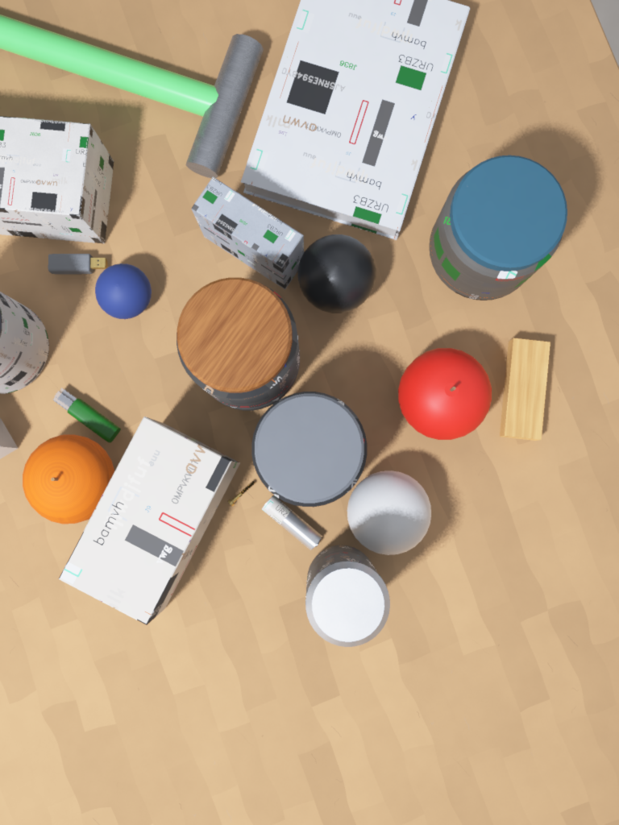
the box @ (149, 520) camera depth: 59.1 centimetres.
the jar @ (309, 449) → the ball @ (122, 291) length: 19.2 centimetres.
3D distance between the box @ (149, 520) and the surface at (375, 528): 16.0 centimetres.
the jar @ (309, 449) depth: 57.2 centimetres.
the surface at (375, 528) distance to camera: 60.5 centimetres.
